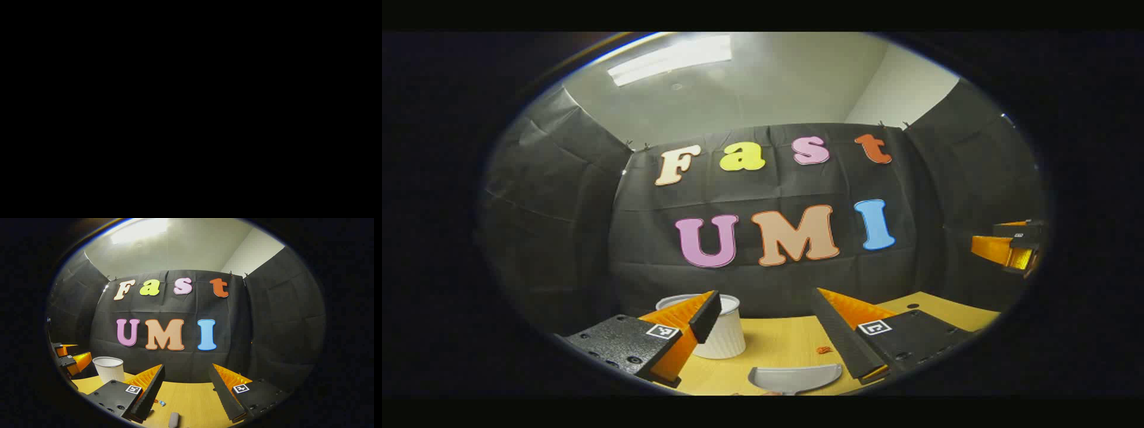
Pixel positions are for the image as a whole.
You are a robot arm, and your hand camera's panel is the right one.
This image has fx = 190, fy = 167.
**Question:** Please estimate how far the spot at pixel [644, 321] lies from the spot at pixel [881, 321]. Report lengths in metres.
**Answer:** 0.117 metres.

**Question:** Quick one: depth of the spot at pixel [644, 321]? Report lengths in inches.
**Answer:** 2.6 inches.

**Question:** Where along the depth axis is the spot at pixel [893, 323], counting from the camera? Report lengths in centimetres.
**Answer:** 5.8 centimetres.

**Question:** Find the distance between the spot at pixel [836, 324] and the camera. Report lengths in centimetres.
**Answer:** 8.7 centimetres.

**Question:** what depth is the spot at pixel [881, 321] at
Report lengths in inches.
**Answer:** 2.5 inches.

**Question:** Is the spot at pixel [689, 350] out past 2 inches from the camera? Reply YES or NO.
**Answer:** YES.

